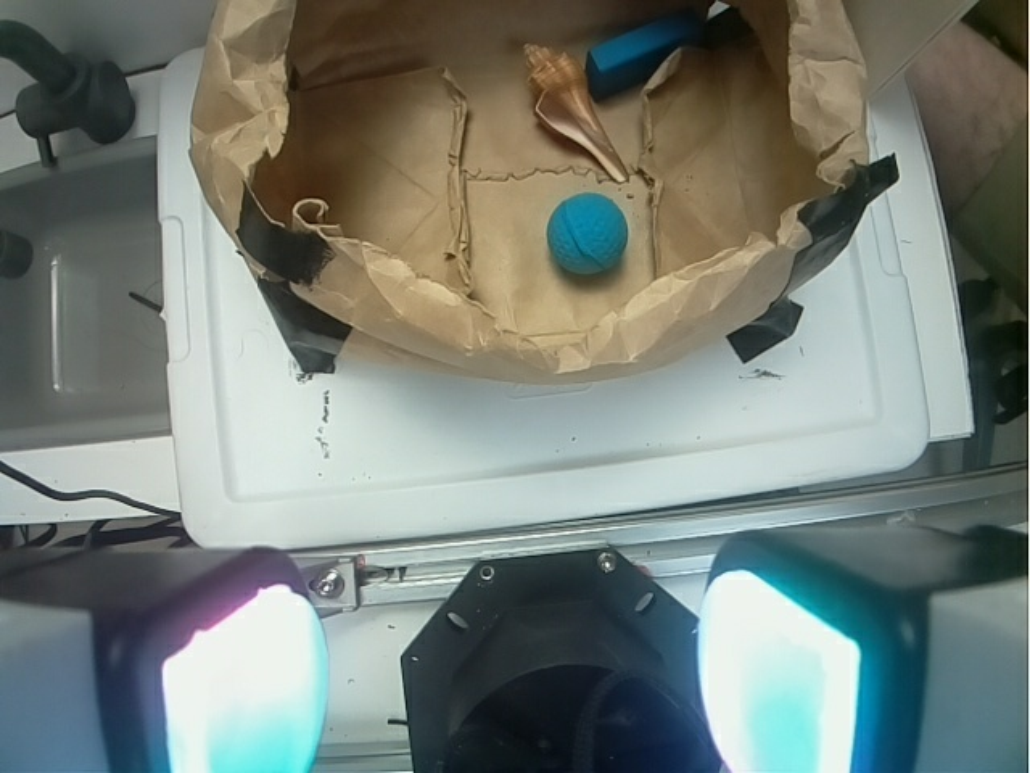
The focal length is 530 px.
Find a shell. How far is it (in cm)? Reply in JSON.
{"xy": [565, 107], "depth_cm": 27.6}
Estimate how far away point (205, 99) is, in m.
0.186
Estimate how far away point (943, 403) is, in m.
0.270
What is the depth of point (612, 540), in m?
0.272
